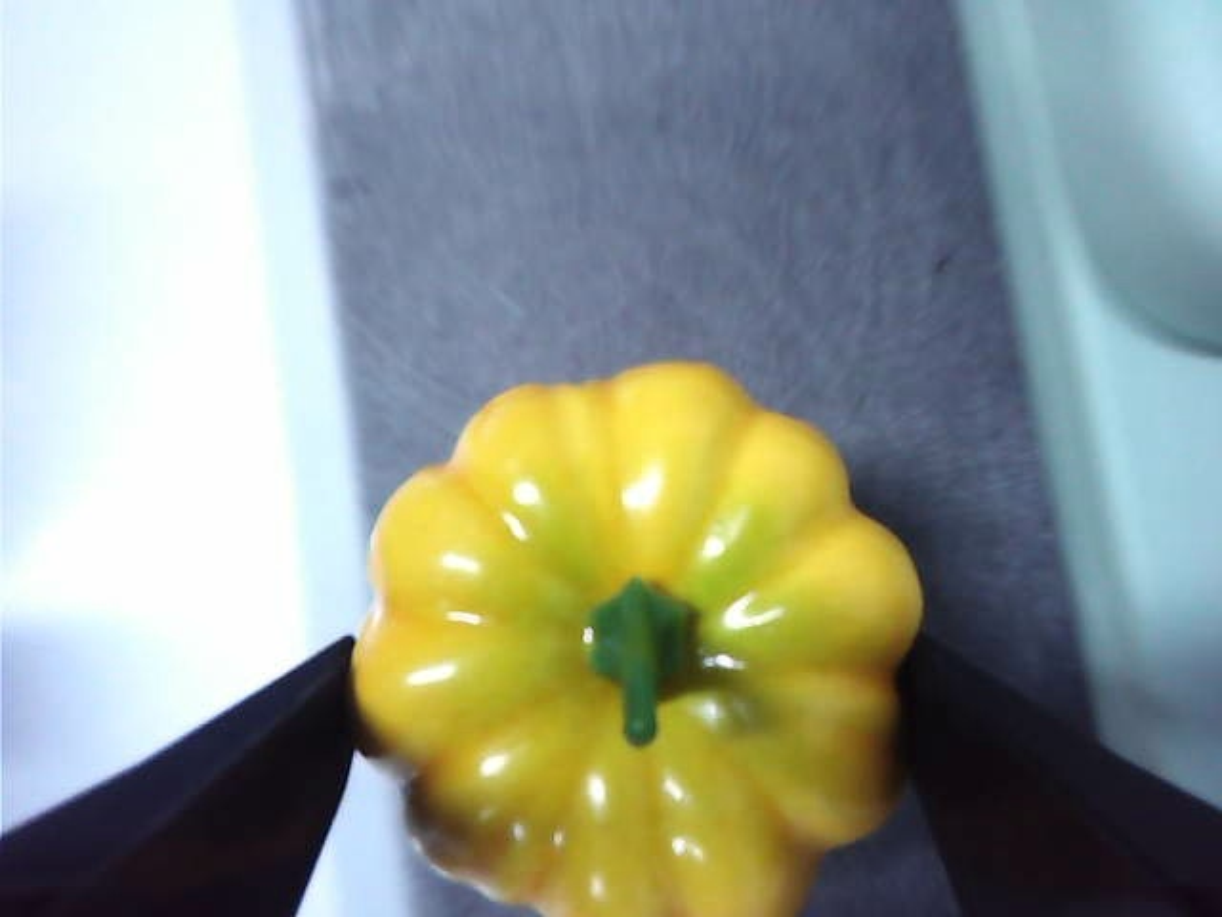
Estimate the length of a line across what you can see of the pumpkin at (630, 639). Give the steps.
Actual size ≈ 7.1 cm
Edge pixels: (359, 639), (913, 639)
Size in the image = 913 − 359 = 554 px
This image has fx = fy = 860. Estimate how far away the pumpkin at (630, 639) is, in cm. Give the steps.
Depth = focal length × actual size / size in the image = 860 × 7.1 / 554 = 11.0 cm
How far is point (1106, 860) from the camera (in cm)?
7.3
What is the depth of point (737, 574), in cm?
10.9
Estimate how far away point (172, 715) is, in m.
0.208
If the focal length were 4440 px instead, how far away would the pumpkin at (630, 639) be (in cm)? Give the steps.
Depth = focal length × actual size / size in the image = 4440 × 7.1 / 554 = 56.9 cm
